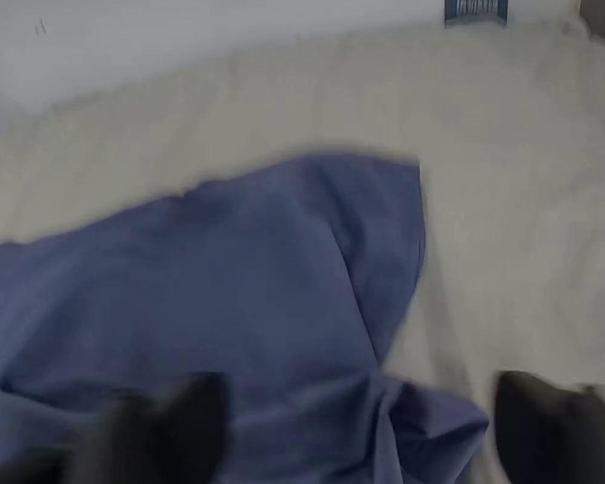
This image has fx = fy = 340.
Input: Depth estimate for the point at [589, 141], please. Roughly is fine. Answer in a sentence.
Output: The depth is 258 mm.
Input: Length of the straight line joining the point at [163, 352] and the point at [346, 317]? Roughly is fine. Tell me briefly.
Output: Estimated: 130 mm.
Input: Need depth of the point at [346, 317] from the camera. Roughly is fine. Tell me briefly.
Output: Somewhere near 208 mm.
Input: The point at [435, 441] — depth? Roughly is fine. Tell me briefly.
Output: Roughly 146 mm from the viewpoint.
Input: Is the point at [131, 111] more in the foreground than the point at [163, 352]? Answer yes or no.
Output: no
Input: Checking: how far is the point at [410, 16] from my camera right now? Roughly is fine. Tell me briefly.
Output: About 718 mm from the camera.
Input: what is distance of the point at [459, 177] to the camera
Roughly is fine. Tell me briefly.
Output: About 270 mm.
